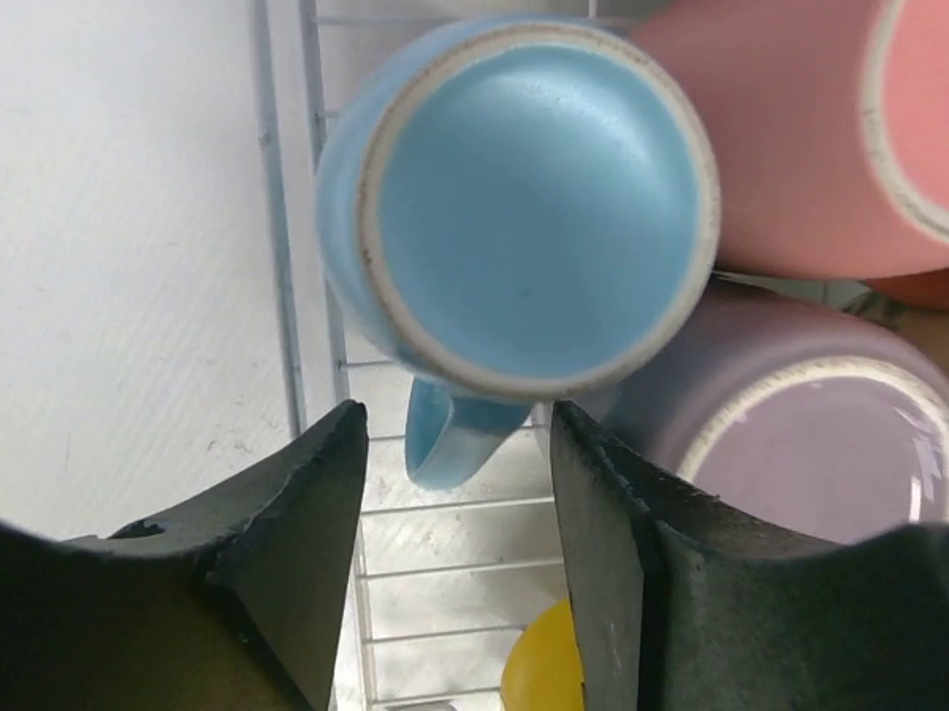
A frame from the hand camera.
> Toward the light blue cup at 518,211: must the pink cup at 818,62 shift left or right in the frame?
left
> To get to the light blue cup at 518,211, which way along the depth axis does the yellow cup at 544,678 move, closer to the camera or farther from it?
closer
> Is the yellow cup at 544,678 closer to the camera or farther from it than the pink cup at 818,62?
farther
> Answer right or left: which side of the gripper is the yellow cup at 544,678 on in the image?
right
> Judging by the image, which way, down or up, should the yellow cup at 544,678 go to reach the pink cup at 818,62?
up
> From the light blue cup at 518,211, is the yellow cup at 544,678 down or up in the frame?
down
